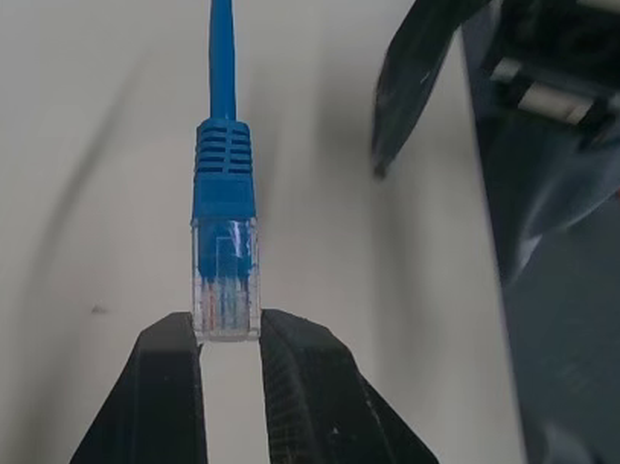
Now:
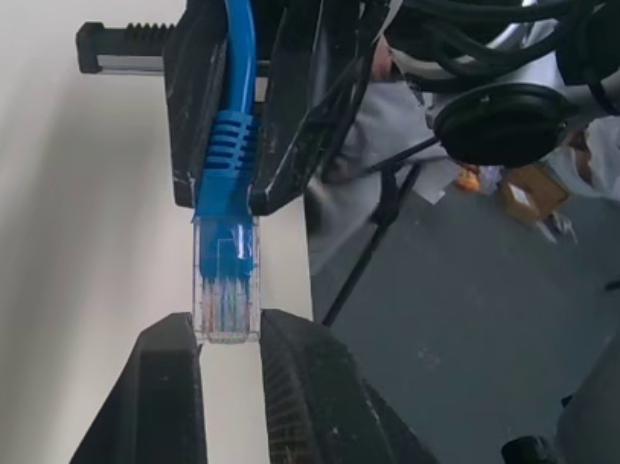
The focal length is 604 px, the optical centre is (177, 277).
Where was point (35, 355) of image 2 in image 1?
hidden
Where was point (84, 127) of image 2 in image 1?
[260, 107]
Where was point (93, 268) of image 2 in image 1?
[276, 244]
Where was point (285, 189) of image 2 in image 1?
moved
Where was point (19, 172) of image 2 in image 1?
hidden
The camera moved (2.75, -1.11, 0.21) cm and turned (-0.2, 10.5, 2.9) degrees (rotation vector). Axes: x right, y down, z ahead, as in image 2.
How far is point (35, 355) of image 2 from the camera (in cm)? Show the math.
Same point in image 1: hidden, so can't triangulate
Depth by eye ≈ 20.3 cm
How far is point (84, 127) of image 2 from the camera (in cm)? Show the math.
Same point in image 1: (260, 107)
Lens distortion: small
Without the rotation = (260, 107) rotated by (0.2, -10.5, -2.9) degrees = (140, 105)
Disparity in x = 140 − 84 = 56 px
Pixels from centre = 140 − 177 = -37 px
Depth = (focal length × move right − pixels from centre × move ahead) ÷ disparity = (604 × 2.75 − (-37) × 0.21) ÷ 56 = (1661 − (-7.77)) ÷ 56 = 1668.77 ÷ 56 = 29.8 cm
